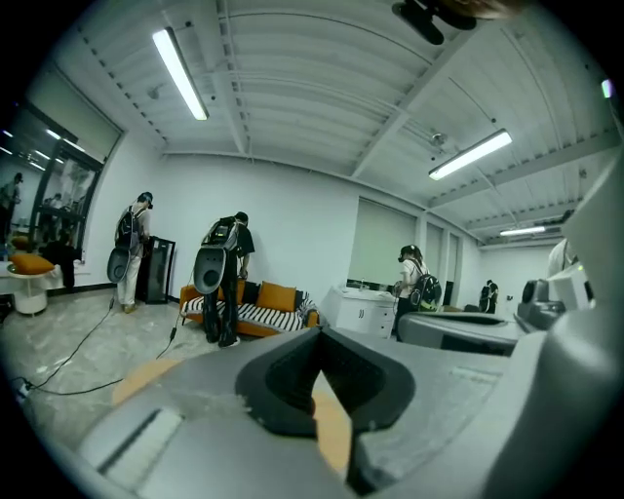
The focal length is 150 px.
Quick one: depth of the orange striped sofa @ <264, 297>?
approx. 74.1 inches
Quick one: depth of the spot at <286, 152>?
approx. 83.4 inches
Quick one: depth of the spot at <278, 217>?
approx. 87.6 inches
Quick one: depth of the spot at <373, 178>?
approx. 92.8 inches
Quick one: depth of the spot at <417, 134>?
approx. 50.1 inches
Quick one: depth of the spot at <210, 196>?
approx. 79.7 inches
